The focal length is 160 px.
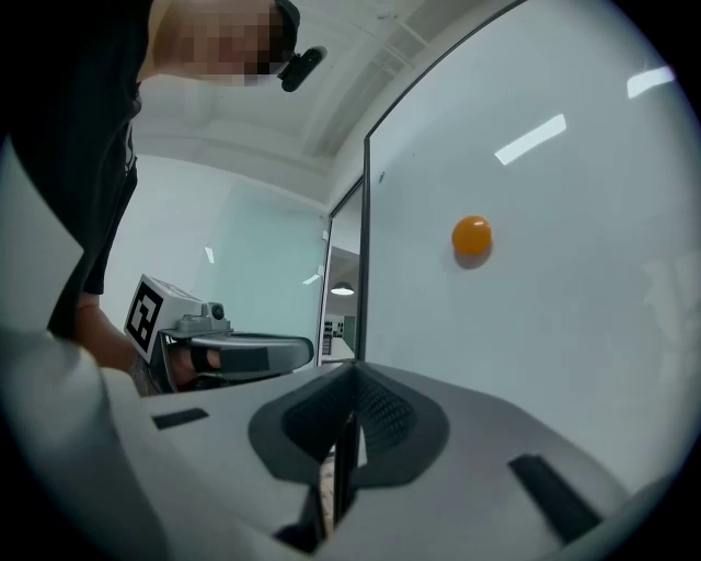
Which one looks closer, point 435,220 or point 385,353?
point 435,220

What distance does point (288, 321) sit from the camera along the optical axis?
3.841 ft

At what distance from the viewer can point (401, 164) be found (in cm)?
20.5

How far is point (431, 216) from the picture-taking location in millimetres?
151

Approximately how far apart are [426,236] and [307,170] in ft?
7.433

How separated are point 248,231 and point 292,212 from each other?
1.417ft

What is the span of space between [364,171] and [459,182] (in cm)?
24.5

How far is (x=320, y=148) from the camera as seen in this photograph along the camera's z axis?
1.871 metres

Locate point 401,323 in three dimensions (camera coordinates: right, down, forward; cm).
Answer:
(4.7, 4.3, 15.9)

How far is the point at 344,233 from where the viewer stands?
1.891m

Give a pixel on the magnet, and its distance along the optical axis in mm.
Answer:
(472, 237), 102 mm

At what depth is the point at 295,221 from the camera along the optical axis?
4.436ft

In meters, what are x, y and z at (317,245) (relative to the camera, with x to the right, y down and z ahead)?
(-0.326, -0.312, 1.423)

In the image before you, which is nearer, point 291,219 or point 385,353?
point 385,353

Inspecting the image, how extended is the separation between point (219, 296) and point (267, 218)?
2.338 ft

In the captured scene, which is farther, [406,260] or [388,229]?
[388,229]

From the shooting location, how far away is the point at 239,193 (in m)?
1.137

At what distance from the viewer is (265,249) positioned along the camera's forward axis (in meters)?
1.177
